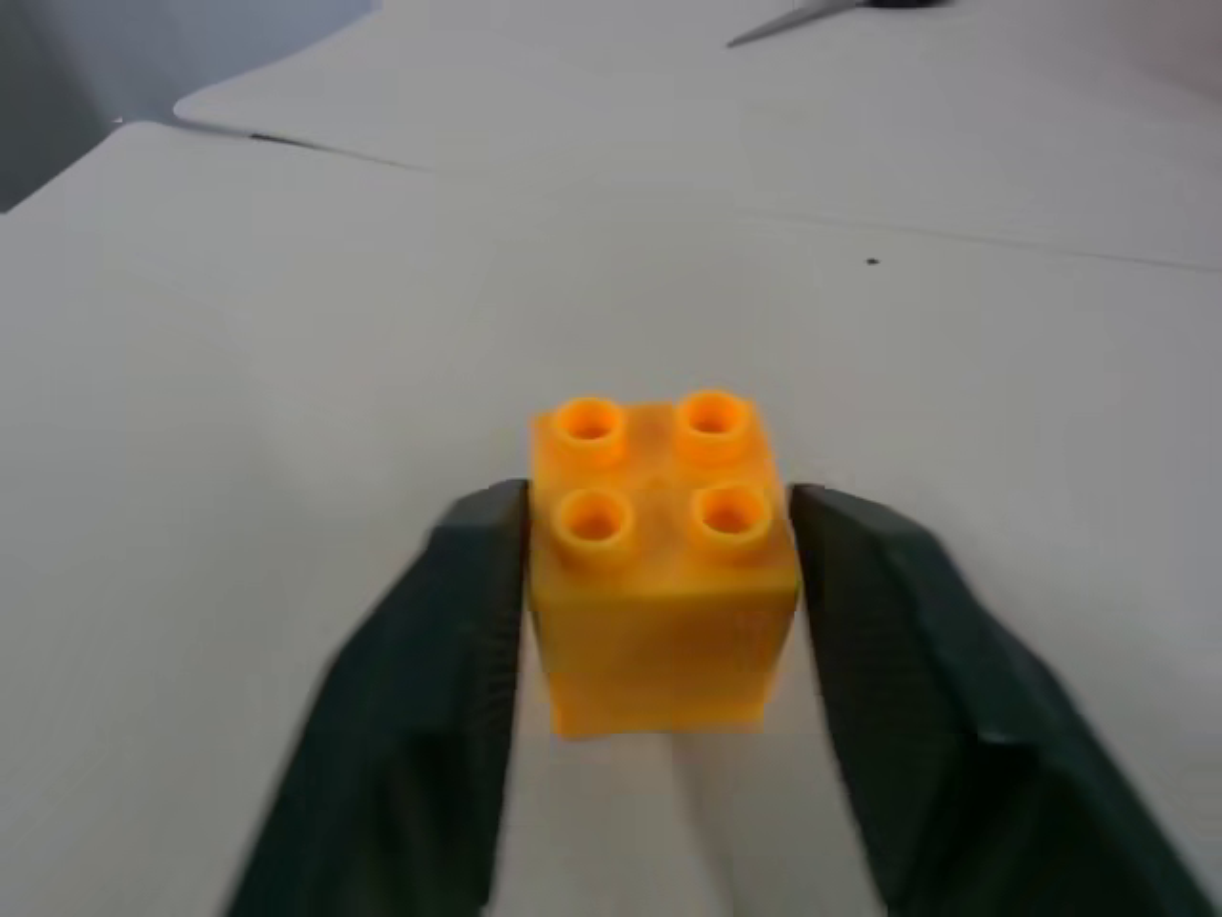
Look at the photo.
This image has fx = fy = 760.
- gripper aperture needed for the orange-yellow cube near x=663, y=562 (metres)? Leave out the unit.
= 0.031
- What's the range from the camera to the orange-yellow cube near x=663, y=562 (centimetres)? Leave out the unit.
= 9.0
